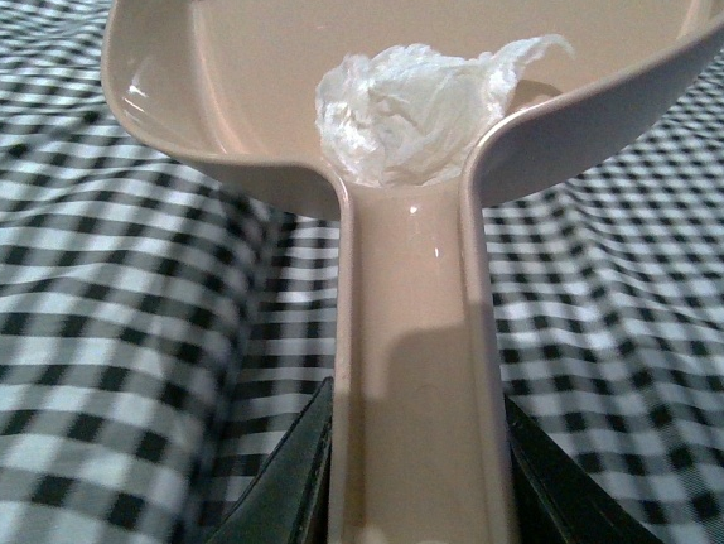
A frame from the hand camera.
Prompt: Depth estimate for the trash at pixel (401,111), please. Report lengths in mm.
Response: 140

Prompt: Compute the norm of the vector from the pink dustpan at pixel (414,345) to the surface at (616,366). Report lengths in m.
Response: 0.208

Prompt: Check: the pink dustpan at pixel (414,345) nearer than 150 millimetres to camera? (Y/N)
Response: Y

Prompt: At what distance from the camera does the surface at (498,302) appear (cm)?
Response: 29.0

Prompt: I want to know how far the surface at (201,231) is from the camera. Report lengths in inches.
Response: 9.4

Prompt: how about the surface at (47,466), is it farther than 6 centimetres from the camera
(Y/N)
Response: Y

